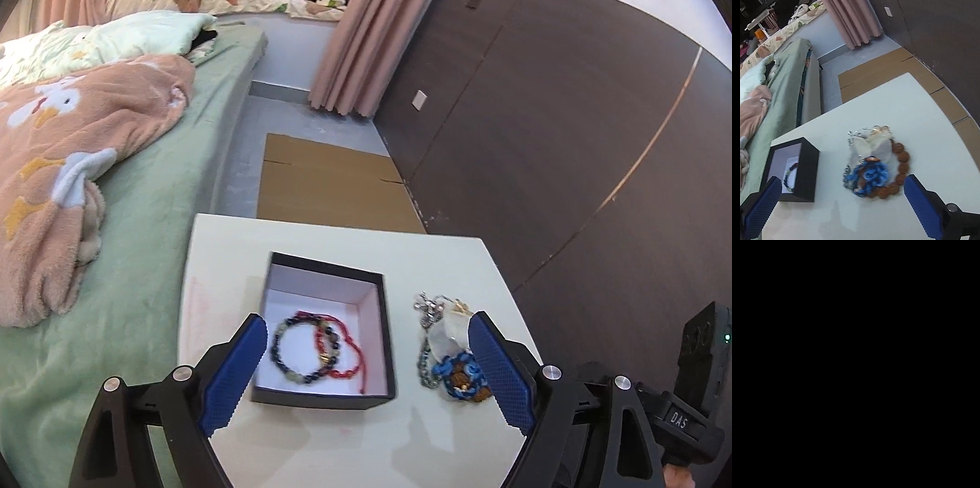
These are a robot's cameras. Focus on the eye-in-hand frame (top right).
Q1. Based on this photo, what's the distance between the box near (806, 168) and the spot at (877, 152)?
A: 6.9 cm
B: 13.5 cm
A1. B: 13.5 cm

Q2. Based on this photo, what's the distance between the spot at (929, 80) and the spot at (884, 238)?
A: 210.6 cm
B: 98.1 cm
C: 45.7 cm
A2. B: 98.1 cm

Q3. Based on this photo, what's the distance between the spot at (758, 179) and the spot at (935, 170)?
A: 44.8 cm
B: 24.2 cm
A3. A: 44.8 cm

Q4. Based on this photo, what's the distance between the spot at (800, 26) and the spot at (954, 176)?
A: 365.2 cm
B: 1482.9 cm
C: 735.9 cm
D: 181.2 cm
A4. D: 181.2 cm

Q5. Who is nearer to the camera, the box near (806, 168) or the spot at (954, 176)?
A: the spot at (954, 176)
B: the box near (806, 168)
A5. A: the spot at (954, 176)

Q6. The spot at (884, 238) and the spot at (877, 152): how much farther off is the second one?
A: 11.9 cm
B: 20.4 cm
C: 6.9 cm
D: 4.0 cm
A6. C: 6.9 cm

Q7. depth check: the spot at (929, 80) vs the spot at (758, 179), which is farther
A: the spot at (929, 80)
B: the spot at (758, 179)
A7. A: the spot at (929, 80)

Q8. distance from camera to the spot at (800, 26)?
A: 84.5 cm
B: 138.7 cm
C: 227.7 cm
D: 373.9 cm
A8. B: 138.7 cm

